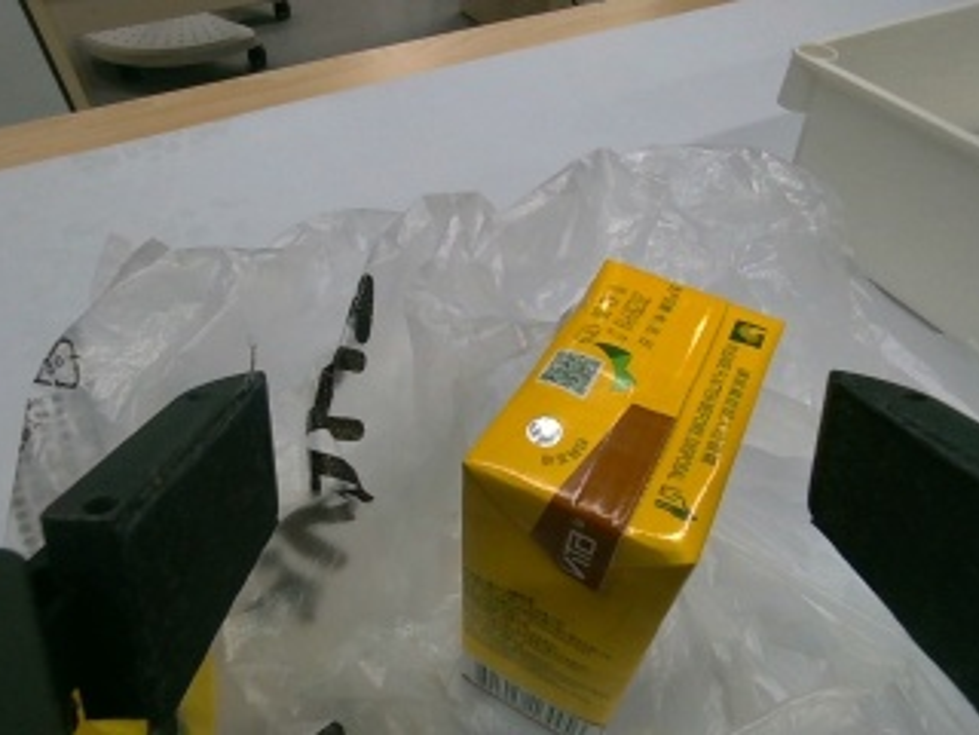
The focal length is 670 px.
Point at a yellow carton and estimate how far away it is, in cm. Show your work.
Location: (598, 460)
Edge pixels: (472, 451), (706, 541)
Size in the image = sqrt((706 - 472)^2 + (541 - 451)^2) = 251 px
Real size ≈ 3.9 cm
Distance from the camera = focal length * real size / size in the image = 670 * 3.9 / 251 = 10.4 cm
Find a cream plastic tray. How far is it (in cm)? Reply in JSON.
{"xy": [959, 102], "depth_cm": 37.3}
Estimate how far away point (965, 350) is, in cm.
27.5
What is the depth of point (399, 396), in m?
0.18
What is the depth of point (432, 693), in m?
0.17
